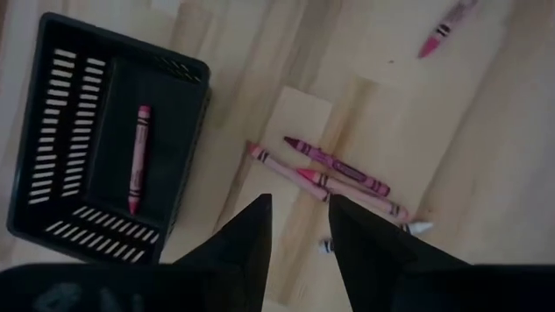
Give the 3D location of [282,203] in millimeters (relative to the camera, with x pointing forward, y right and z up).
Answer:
(233, 4, -39)

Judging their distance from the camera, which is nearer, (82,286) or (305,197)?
(82,286)

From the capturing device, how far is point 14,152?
9.94 inches

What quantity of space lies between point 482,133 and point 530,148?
37mm

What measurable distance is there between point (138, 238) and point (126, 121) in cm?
9.6

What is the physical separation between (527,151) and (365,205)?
125mm

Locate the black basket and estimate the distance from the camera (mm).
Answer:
[50,231], 208 mm

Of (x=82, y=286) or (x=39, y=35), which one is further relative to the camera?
(x=39, y=35)

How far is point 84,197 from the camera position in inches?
9.61

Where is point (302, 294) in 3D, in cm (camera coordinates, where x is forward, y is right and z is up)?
(24.3, 2.1, -12.0)

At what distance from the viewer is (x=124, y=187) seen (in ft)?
0.800

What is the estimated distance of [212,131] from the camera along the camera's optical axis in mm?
231

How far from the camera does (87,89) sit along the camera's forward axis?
0.712ft

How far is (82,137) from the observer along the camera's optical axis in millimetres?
227

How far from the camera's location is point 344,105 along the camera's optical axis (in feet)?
0.712

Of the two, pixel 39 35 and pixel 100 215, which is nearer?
pixel 39 35

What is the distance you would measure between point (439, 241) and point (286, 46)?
7.69 inches

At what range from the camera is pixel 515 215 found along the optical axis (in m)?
0.215
